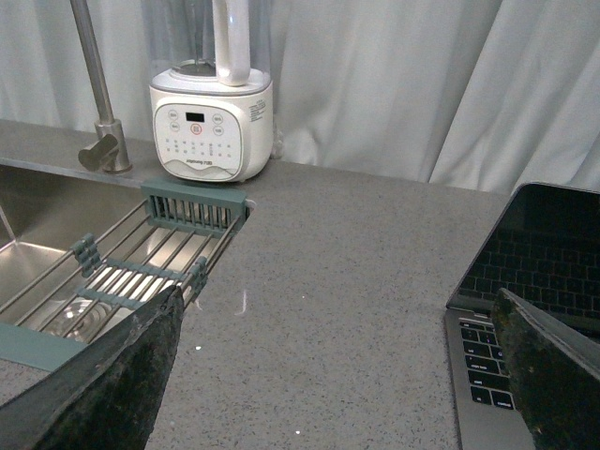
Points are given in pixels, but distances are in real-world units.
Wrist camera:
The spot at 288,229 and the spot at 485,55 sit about 0.43 metres from each other.
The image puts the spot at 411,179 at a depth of 0.76 metres.
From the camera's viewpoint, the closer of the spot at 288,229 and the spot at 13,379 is the spot at 13,379.
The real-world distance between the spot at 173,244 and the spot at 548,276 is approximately 0.55 metres.
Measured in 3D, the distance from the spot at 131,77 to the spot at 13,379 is 0.62 metres.
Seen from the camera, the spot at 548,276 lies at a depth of 0.38 metres.
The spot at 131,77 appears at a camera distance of 0.77 metres.
